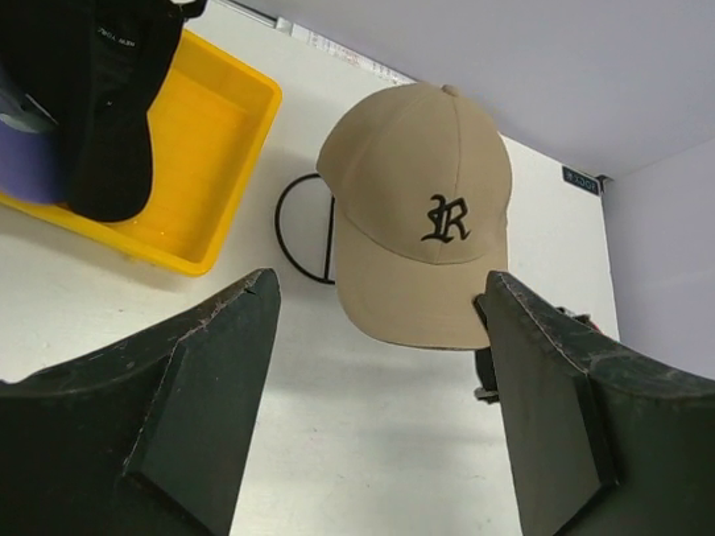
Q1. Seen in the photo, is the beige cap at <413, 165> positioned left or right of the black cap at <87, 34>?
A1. right

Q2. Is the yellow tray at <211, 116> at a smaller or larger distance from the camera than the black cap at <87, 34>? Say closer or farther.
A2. farther

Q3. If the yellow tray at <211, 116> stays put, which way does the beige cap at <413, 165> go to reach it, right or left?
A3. left

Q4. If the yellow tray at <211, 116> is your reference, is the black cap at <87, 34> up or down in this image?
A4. up

